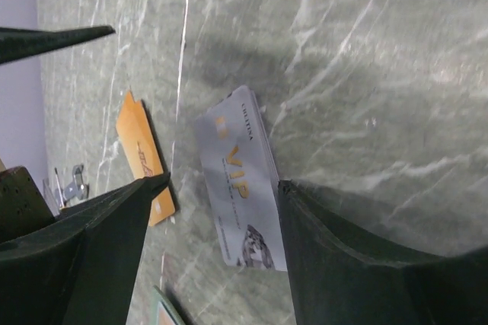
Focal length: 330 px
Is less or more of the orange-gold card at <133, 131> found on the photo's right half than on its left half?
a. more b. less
b
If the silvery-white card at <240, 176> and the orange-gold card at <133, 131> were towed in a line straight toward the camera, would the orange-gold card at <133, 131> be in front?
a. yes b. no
b
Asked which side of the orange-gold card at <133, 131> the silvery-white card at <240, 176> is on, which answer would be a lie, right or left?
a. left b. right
a
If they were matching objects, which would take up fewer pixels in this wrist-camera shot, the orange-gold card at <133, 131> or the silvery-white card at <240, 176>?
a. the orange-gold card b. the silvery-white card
a
